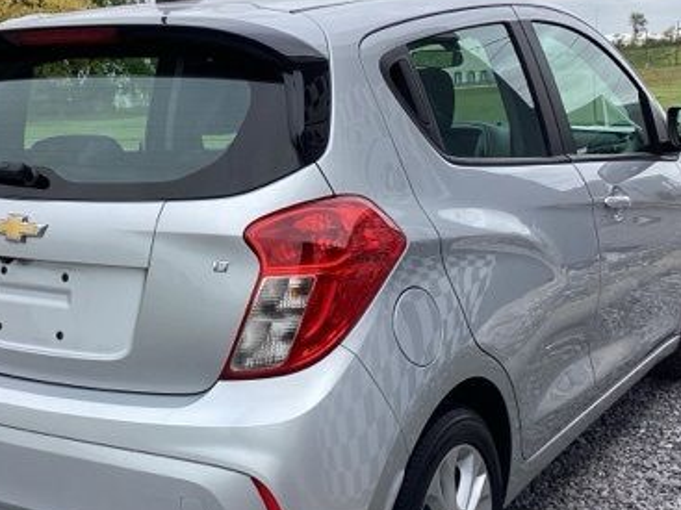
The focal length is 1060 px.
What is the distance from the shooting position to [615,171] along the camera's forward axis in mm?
3823

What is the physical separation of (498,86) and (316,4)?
0.74 m

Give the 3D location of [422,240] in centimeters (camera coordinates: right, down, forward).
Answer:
(19, -3, 254)

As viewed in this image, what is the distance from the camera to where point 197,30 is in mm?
2568

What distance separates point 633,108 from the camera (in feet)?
14.0

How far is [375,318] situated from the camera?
2371mm

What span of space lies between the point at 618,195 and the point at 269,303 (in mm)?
1888

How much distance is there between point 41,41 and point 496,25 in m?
1.47

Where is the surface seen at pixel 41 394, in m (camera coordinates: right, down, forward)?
(-0.72, 0.33, 2.51)

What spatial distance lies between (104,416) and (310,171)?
73cm

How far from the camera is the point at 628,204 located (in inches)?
152

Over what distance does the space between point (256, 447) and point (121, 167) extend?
754 mm

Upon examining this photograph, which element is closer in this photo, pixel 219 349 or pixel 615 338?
pixel 219 349

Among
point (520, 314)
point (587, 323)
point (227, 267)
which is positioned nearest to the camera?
point (227, 267)

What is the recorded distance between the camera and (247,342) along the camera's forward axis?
2.31m

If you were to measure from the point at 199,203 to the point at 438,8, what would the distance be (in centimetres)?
121

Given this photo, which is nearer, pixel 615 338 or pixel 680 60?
pixel 615 338

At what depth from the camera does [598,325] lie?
11.8 ft

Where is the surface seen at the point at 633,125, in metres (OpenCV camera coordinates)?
(1.13, -0.50, 4.20)

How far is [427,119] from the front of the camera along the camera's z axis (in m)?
2.80

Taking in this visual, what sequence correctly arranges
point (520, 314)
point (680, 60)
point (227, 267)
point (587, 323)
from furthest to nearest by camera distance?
point (680, 60)
point (587, 323)
point (520, 314)
point (227, 267)

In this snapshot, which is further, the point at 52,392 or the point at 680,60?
the point at 680,60

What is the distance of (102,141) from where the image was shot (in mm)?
2619
